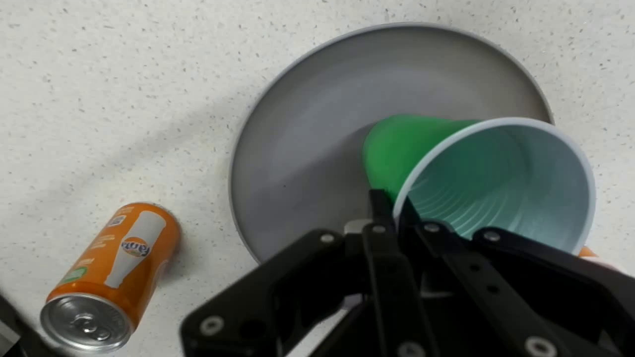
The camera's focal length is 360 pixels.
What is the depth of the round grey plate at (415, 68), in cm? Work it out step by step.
Physical size ≈ 22.4 cm
Edges: (229, 191), (501, 49)
Apparent size = sqrt((501 - 229)^2 + (191 - 49)^2) = 307 px
Distance from the camera = focal length * physical size / apparent size = 360 * 22.4 / 307 = 26.3 cm
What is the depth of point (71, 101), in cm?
26.5
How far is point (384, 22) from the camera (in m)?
0.251
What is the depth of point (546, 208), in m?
0.175
